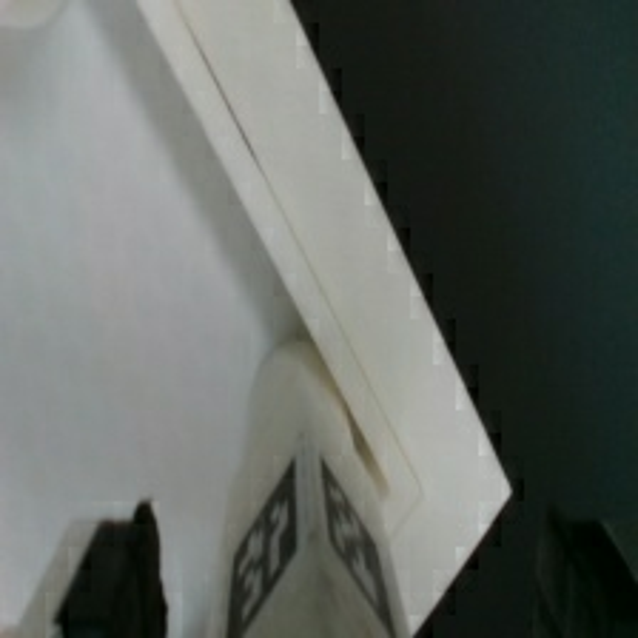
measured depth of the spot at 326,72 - 14.0cm
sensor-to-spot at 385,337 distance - 12.7cm
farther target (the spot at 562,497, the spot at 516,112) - the spot at 562,497
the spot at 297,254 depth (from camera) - 12.0cm
